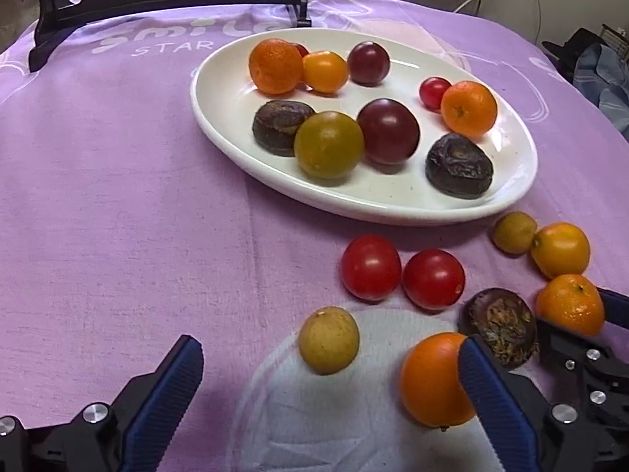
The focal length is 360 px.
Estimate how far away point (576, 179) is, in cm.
26.8
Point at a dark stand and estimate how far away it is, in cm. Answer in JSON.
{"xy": [62, 17], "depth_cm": 29.8}
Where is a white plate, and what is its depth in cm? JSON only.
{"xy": [226, 100], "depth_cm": 23.5}
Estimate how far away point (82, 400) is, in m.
0.115
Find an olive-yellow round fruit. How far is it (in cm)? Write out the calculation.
Location: (329, 336)
Opposite edges: (300, 355), (357, 326)
Size in pixels = √((357 - 300)² + (355 - 326)²) = 64 px
True size ≈ 2.5 cm
Distance = focal length · true size / size in pixels = 360 · 2.5 / 64 = 14.1 cm
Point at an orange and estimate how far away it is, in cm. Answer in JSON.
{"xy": [433, 394], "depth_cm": 11.9}
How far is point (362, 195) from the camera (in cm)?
20.1
